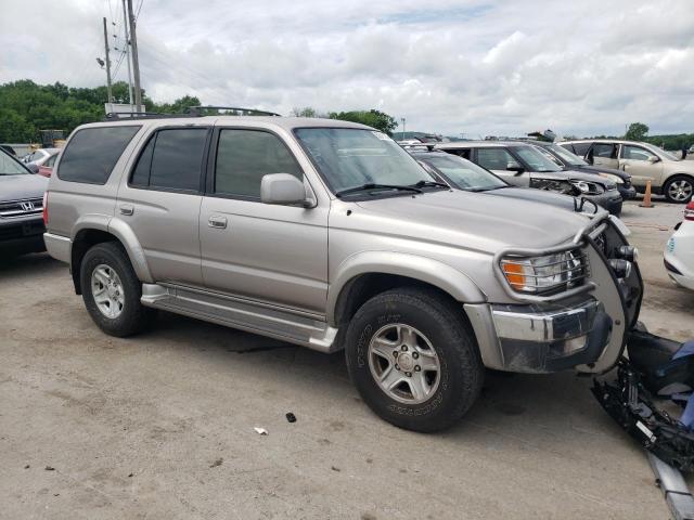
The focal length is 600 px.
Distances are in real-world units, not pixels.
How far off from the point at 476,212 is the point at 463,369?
1.02 meters

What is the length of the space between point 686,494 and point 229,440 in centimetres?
242

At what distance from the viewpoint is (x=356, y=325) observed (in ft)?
11.9

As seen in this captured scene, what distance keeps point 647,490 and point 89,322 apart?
192 inches

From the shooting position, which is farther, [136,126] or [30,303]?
[30,303]

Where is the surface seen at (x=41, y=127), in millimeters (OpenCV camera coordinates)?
(-39425, -17156, 76875)

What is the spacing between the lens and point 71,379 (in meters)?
4.37

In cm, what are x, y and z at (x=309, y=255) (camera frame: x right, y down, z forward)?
(-24, -3, 382)

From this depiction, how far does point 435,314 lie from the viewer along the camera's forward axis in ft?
10.9

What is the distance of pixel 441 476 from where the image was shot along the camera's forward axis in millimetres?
3133

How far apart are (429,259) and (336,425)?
3.95 ft

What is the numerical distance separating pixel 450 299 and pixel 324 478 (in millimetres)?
1200

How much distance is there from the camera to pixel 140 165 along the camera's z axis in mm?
4938

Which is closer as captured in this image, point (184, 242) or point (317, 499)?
point (317, 499)

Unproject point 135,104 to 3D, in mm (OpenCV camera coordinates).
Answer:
(-9060, -6650, 25438)

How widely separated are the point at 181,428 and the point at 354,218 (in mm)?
1662

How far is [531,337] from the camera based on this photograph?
3.11 meters

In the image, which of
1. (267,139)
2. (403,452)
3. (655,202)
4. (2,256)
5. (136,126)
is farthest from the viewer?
(655,202)

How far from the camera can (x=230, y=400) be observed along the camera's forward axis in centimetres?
403

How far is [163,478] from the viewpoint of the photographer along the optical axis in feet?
10.2

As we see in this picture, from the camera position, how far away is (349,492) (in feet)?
9.79

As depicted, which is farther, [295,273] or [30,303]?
[30,303]

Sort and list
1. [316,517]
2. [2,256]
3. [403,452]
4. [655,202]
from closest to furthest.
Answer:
[316,517]
[403,452]
[2,256]
[655,202]
